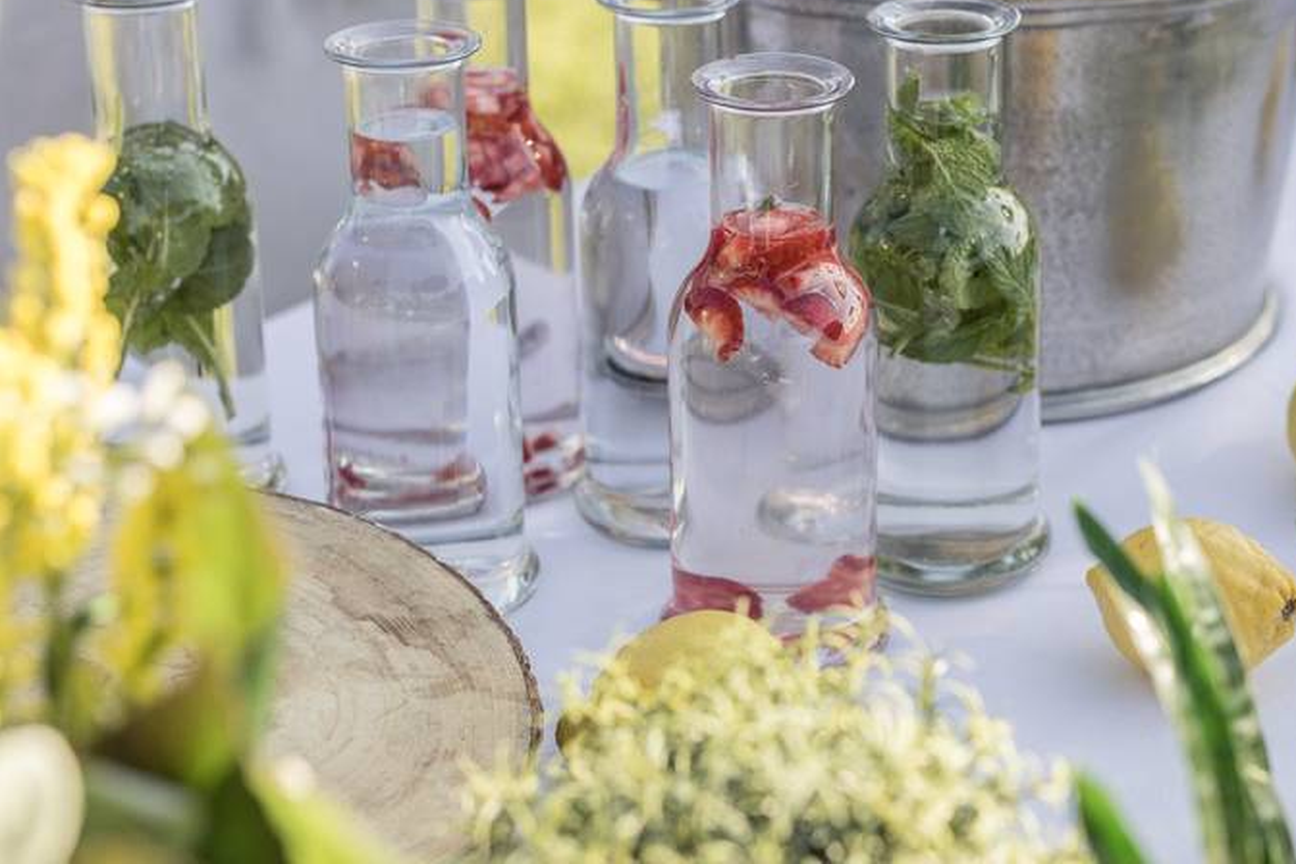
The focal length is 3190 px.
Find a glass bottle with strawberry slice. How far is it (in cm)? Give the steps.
Position in the image: (772, 367)
Edges: (772, 54), (783, 633)
Span in the image = sqrt((783 - 772)**2 + (633 - 54)**2) = 579 px
True span ~ 24.0 cm
Depth = focal length * true span / span in the image = 3190 * 24.0 / 579 = 132.2 cm
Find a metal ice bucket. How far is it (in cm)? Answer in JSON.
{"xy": [1088, 56], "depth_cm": 151.8}
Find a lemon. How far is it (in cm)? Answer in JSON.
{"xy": [1235, 579], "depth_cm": 136.4}
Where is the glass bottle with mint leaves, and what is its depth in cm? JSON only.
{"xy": [949, 311], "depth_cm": 136.8}
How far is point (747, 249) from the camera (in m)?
1.309
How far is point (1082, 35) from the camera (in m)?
1.510
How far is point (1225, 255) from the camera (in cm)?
163.6
